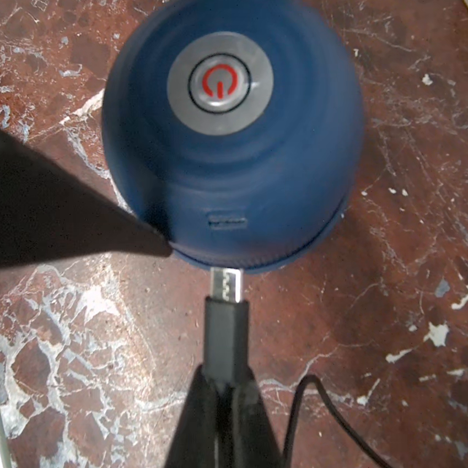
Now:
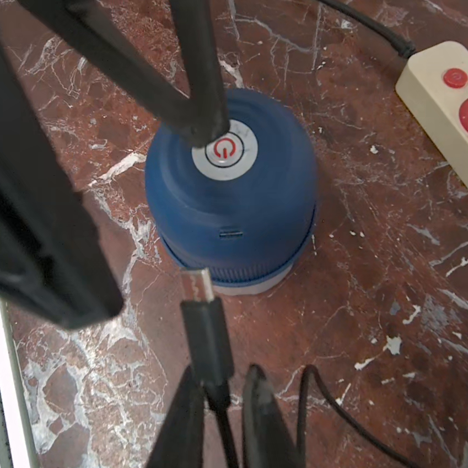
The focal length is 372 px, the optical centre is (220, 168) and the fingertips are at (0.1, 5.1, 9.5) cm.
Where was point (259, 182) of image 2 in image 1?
[274, 140]
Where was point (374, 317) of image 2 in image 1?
[414, 299]
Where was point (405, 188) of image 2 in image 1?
[466, 133]
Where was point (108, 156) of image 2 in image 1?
[84, 86]
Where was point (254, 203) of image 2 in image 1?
[266, 172]
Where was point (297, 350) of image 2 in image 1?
[314, 336]
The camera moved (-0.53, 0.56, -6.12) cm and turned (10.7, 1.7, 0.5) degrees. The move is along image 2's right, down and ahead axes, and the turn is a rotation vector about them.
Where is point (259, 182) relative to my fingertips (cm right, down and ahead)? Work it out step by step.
Same point in image 1: (274, 140)
Lens distortion: small, but non-square pixels can throw off triangulation
Estimated depth ≈ 16.0 cm
Right of the camera = (x - centre x) · depth / focal length = (259 - 220) · 16.0 / 372 = 1.7 cm
Down from the camera = (y - centre y) · depth / focal length = (182 - 168) · 16.0 / 372 = 0.6 cm
From the fingertips = (right, down, depth) - fingertips = (1.7, 0.6, 16.0) - (0.1, 5.1, 9.5) = (1.6, -4.5, 6.5) cm
Between the fingers? no
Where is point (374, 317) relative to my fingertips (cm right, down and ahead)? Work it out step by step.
Same point in image 1: (414, 299)
Lens distortion: small
With the camera's turn undone = (414, 299) rotated by (-10.7, -1.7, -0.5) degrees = (418, 379)
Parallax in y = 379 - 317 = 62 px
Pixels from centre = 379 - 168 = 211 px
Depth = (focal length · move down - pixels from centre · move ahead) / parallax = (372 · 0.56 - 211 · (-6.12)) / 62 = (208.32 - (-1291.32)) / 62 = 1499.64 / 62 = 24.2 cm
Right of the camera ≈ 10.0 cm
Down from the camera ≈ 9.0 cm
From the fingertips = (right, down, depth) - fingertips = (10.0, 9.0, 24.2) - (0.1, 5.1, 9.5) = (9.9, 3.9, 14.7) cm
Between the fingers? no
